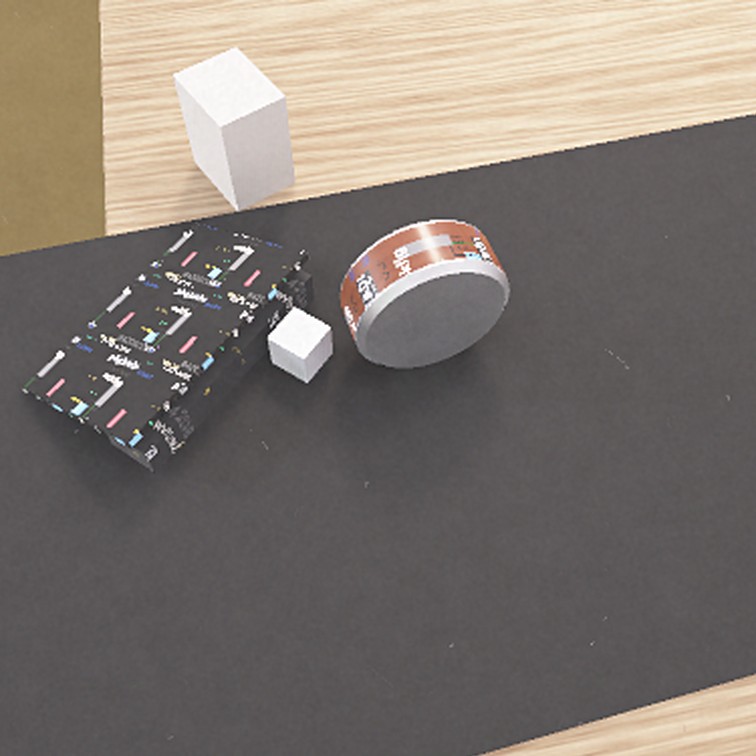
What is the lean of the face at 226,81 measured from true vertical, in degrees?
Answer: roughly 90 degrees
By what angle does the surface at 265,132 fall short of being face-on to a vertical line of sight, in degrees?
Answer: roughly 90 degrees
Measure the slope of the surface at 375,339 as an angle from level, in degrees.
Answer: roughly 90 degrees
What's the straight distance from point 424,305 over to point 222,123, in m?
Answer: roughly 0.16 meters
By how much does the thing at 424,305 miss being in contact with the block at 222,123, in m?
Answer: roughly 0.12 meters
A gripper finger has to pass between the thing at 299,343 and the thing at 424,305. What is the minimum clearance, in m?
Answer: roughly 0.01 meters
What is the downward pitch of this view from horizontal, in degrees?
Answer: roughly 58 degrees
